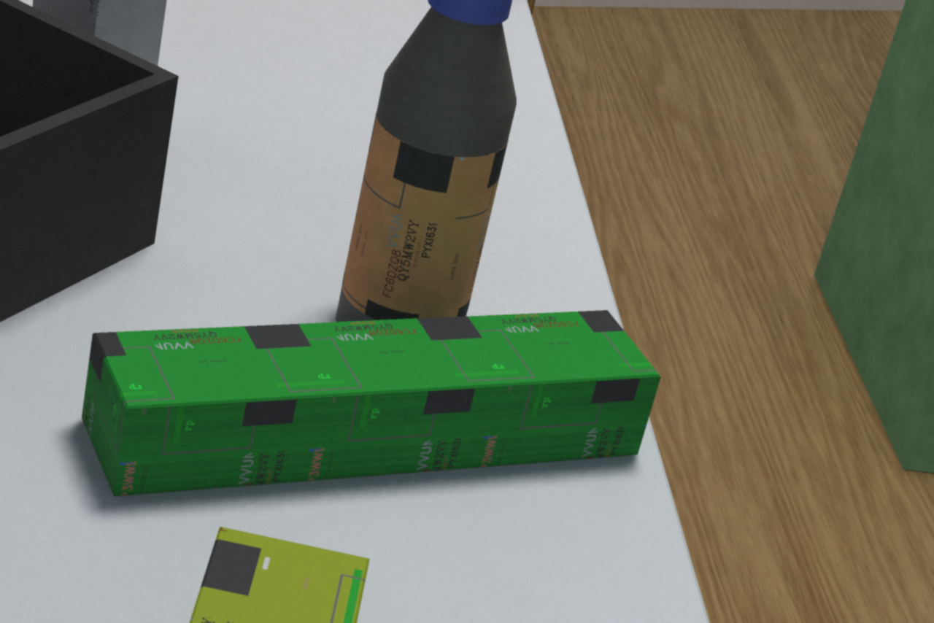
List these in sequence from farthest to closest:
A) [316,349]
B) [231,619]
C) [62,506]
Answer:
1. [316,349]
2. [62,506]
3. [231,619]

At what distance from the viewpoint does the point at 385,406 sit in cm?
70.9

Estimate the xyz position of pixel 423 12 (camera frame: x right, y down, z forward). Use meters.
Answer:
(-0.023, -0.158, 1.091)

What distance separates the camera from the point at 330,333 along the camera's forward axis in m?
0.73

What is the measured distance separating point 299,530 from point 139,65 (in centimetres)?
21.0

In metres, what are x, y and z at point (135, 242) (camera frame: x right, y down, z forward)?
(-0.131, -0.027, 0.818)

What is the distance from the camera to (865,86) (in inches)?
143.17

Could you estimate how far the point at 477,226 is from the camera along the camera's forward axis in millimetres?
773

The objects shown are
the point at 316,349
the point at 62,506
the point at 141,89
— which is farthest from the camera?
the point at 141,89

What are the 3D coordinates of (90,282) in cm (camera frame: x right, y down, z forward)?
(-14.5, -1.1, 79.6)

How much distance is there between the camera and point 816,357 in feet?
9.10

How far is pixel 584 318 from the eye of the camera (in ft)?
2.54

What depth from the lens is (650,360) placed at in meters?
2.68

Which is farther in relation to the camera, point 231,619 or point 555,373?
point 555,373

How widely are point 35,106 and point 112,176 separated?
68 mm

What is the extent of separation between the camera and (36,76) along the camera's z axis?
2.701ft

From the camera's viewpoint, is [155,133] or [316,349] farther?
[155,133]

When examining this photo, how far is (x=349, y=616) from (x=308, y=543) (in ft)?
0.31

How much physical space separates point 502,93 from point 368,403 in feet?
0.42

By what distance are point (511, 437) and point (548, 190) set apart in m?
0.23

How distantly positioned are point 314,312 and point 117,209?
0.09 metres

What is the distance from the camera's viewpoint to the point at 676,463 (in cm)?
248.5
